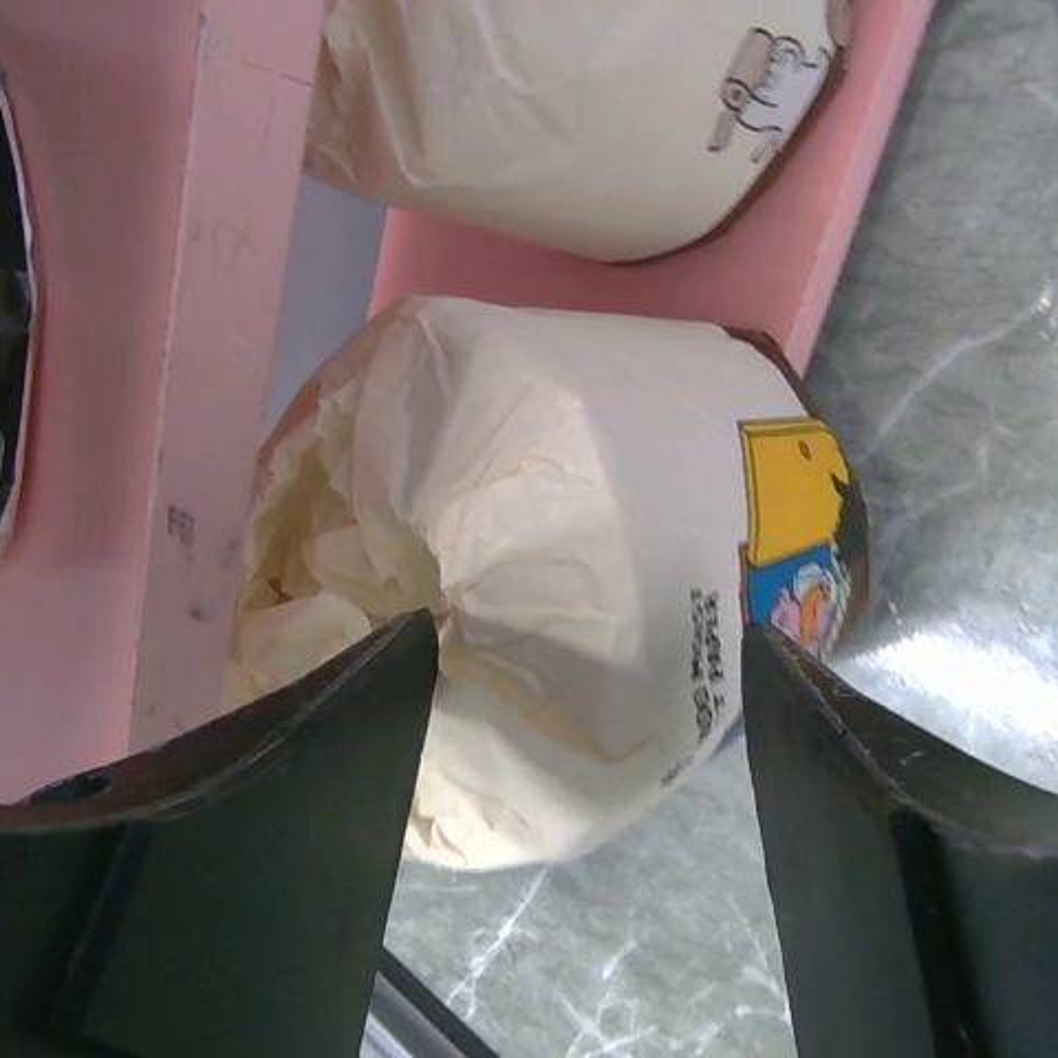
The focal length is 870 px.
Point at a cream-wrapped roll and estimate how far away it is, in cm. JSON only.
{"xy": [583, 486], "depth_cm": 14.0}
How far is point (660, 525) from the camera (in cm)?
14.6
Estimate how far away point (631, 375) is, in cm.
16.0
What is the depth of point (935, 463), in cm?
24.4
